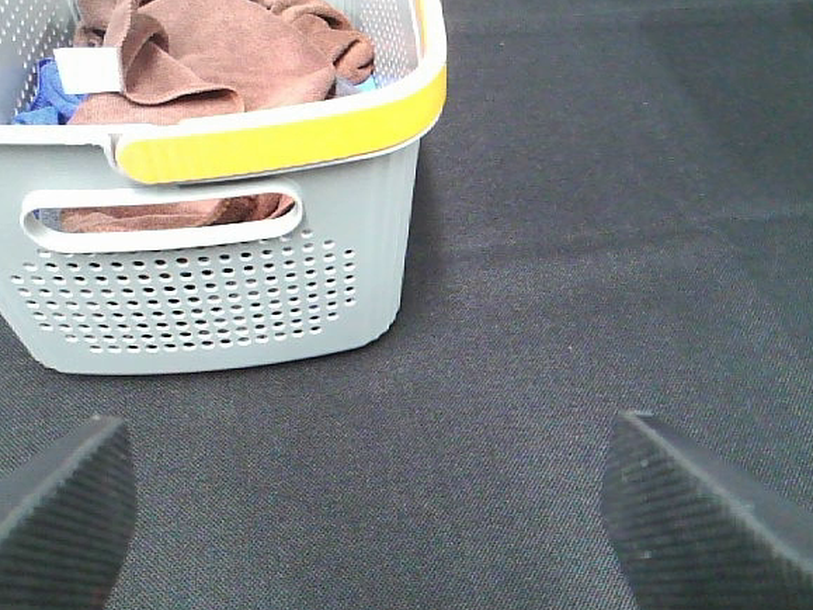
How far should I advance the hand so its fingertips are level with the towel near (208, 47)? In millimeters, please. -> 430 millimeters
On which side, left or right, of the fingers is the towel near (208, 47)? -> left
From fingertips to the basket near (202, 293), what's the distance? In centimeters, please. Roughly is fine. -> 25 centimeters
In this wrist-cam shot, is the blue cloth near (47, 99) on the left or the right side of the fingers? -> left
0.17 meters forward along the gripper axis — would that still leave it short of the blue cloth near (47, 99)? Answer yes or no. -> yes
